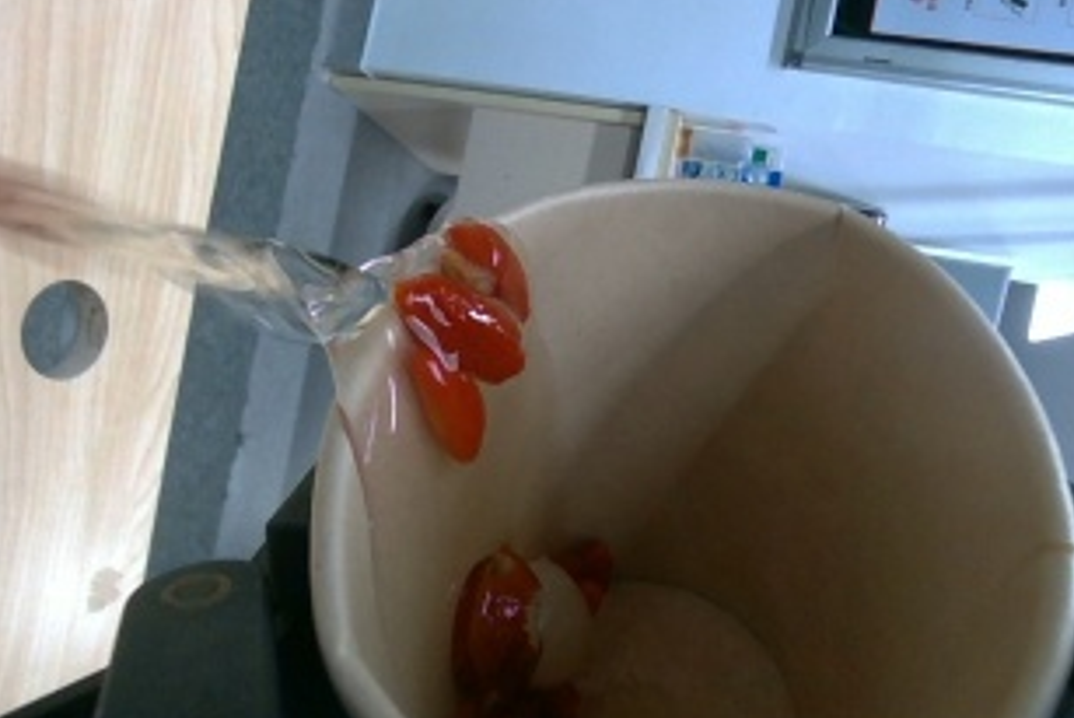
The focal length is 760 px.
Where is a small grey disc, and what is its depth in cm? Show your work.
Location: (68, 323)
Endpoints: (64, 281), (64, 380)
Size in pixels = 380 - 281 = 99 px
Actual size ≈ 4.9 cm
Distance from the camera = focal length × actual size / size in pixels = 760 × 4.9 / 99 = 37.6 cm
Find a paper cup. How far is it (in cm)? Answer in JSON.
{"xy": [834, 446], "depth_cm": 11.1}
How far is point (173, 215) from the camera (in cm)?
42.4
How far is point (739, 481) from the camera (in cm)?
13.7
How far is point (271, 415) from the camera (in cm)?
158.9
